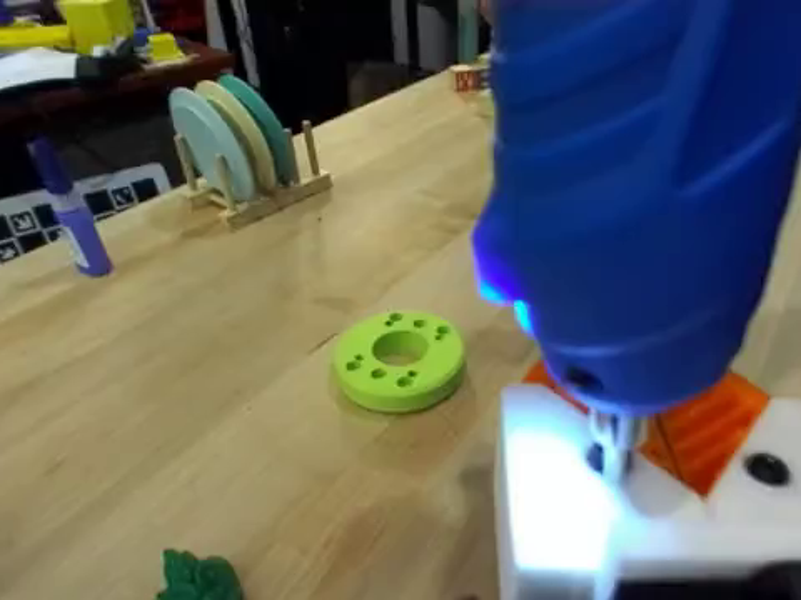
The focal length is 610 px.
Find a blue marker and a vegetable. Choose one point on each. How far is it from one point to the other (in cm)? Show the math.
Blue marker: at (79, 225), depth: about 49.8 cm
Vegetable: at (199, 574), depth: about 27.6 cm
Gap across the image: about 27.4 cm
Depth gap = 49.8 - 27.6 = 22.2 cm
Straight-line distance = sqrt(gap across the image^2 + depth gap^2) = sqrt(27.4^2 + 22.2^2) = 35.3 cm
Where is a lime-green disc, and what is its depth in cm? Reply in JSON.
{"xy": [399, 362], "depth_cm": 42.8}
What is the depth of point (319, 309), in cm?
48.4
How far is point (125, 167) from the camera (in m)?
1.452
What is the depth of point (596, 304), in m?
0.111
